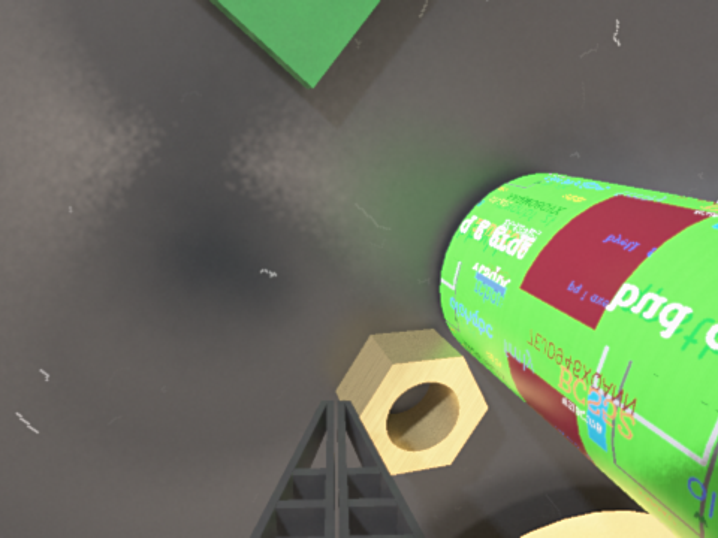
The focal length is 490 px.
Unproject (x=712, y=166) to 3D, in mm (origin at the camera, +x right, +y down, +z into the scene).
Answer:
(128, -37, 179)

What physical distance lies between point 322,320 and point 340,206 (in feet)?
0.12

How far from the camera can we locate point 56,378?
5.17 inches

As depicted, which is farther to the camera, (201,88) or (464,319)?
(464,319)

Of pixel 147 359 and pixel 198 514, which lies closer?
pixel 147 359

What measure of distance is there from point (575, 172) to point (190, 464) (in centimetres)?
15.6

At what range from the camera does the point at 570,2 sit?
144 millimetres

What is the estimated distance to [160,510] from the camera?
153 mm

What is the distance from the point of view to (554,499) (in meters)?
0.21

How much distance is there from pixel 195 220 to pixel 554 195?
9.6 cm

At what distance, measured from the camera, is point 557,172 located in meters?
0.16

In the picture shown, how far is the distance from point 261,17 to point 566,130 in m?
0.10

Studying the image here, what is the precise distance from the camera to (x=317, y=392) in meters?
0.16

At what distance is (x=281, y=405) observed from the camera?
0.509 ft

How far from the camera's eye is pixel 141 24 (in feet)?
0.37

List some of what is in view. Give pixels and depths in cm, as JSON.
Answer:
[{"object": "can", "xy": [658, 344], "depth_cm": 8.3}, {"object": "nut", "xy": [428, 419], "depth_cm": 16.3}]

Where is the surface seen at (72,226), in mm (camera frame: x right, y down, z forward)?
(-73, -11, 121)
